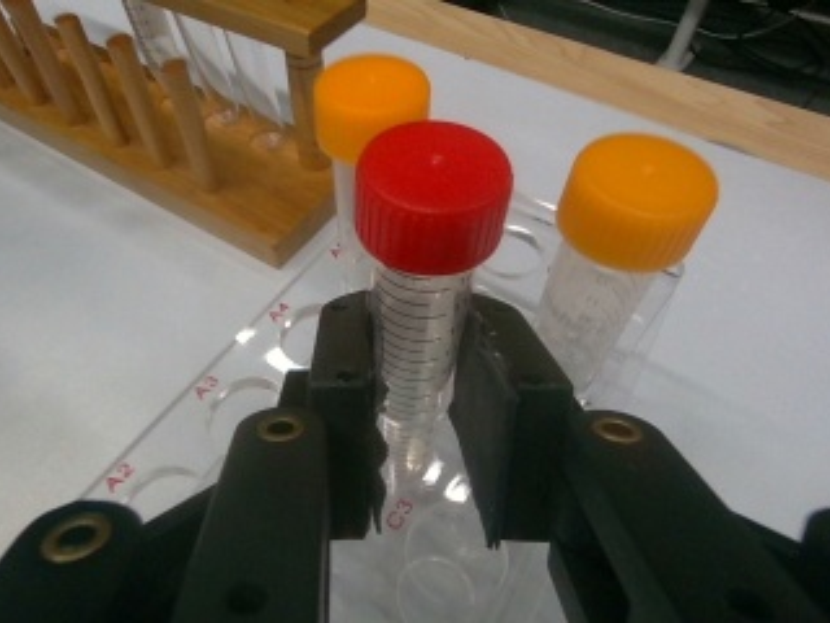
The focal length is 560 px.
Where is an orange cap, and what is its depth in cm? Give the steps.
Pixel: (636, 201)
Opposite edges: (571, 170), (697, 232)
Span in the image = √((697 − 571)² + (232 − 170)²) = 140 px
True span ≈ 2.0 cm
Distance = focal length × true span ÷ span in the image = 560 × 2.0 ÷ 140 = 8.0 cm
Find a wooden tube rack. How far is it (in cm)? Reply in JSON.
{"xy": [245, 188], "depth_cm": 24.2}
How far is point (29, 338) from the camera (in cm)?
21.4
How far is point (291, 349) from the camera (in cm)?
12.7
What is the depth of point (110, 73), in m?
0.297
